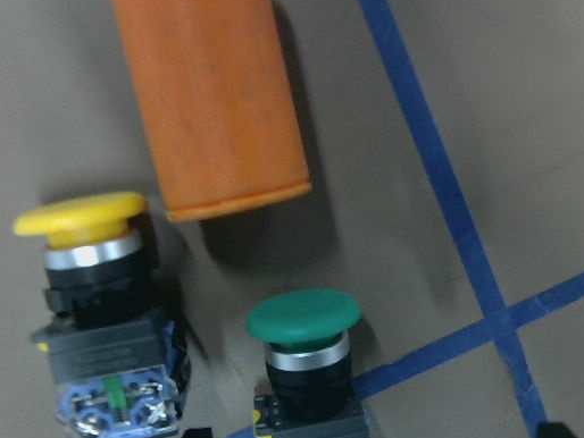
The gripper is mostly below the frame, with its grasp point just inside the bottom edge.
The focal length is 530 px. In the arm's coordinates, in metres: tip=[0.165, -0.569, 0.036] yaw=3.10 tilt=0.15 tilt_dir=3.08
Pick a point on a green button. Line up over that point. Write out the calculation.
Green button: at (308, 365)
Spot straight below the gripper: (357, 411)
Error right in the image ≈ -0.016 m
Error up in the image ≈ 0.018 m
Image right, in the arm's axes = (cos(yaw), sin(yaw)) = (cos(3.10), sin(3.10)) = (-0.999, 0.042)
Image up, in the arm's axes = (-sin(yaw), cos(yaw)) = (-0.042, -0.999)
Move = error right × image right + error up × image up = -0.016 × (-0.999, 0.042) + 0.018 × (-0.042, -0.999) = (0.015, -0.019) m
Goal = tip + move = (0.165, -0.569) + (0.015, -0.019) = (0.180, -0.588) m
Distance to move = √(0.015² + (-0.019)²) = 0.024 m
Lined up before moving (within 0.02 m)? 0.024 ≥ 0.02, so no
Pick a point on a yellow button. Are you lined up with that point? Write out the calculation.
Yellow button: at (94, 303)
Spot straight below the gripper: (357, 411)
Error right in the image ≈ -0.081 m
Error up in the image ≈ 0.043 m
Image right, in the arm's axes = (cos(yaw), sin(yaw)) = (cos(3.10), sin(3.10)) = (-0.999, 0.042)
Image up, in the arm's axes = (-sin(yaw), cos(yaw)) = (-0.042, -0.999)
Move = error right × image right + error up × image up = -0.081 × (-0.999, 0.042) + 0.043 × (-0.042, -0.999) = (0.079, -0.046) m
Goal = tip + move = (0.165, -0.569) + (0.079, -0.046) = (0.244, -0.615) m
Distance to move = √(0.079² + (-0.046)²) = 0.091 m
Lined up (within 0.02 m)? 0.091 ≥ 0.02, so no
